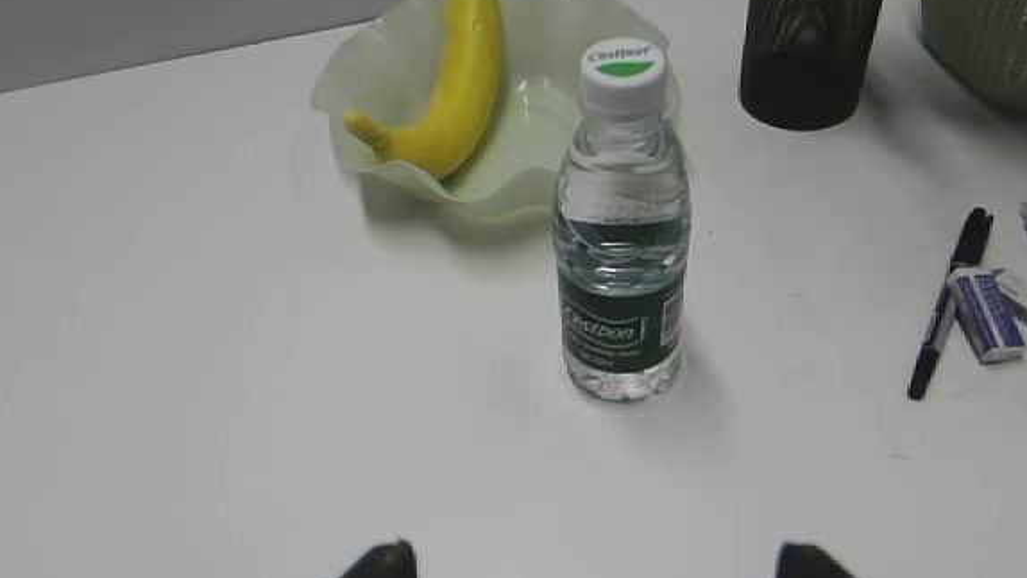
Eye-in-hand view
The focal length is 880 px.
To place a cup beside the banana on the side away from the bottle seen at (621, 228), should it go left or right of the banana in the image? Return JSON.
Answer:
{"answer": "left"}
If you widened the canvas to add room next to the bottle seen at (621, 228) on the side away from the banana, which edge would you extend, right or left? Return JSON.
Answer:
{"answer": "right"}
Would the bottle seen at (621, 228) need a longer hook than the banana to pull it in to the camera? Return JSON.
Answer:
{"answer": "no"}
